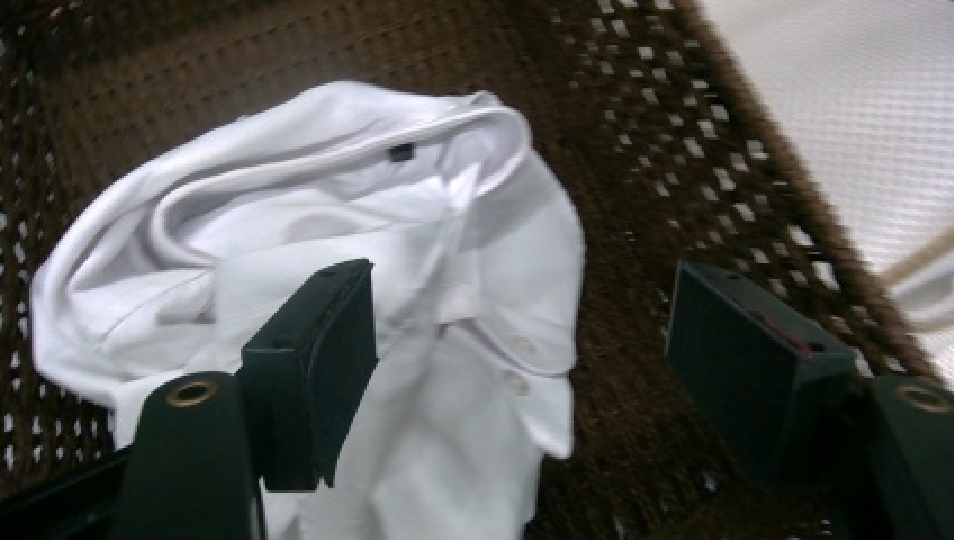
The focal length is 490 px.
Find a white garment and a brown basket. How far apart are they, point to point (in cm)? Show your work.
White garment: pixel (280, 196), depth ≈ 22.0 cm
Brown basket: pixel (131, 73), depth ≈ 26.2 cm
Gap in the image plane ≈ 12.3 cm
Depth gap = 26.2 - 22.0 = 4.2 cm
Straight-line distance = sqrt(gap in the image plane^2 + depth gap^2) = sqrt(12.3^2 + 4.2^2) = 13.0 cm
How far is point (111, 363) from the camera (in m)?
0.195
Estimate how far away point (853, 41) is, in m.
0.269
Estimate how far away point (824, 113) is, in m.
0.254
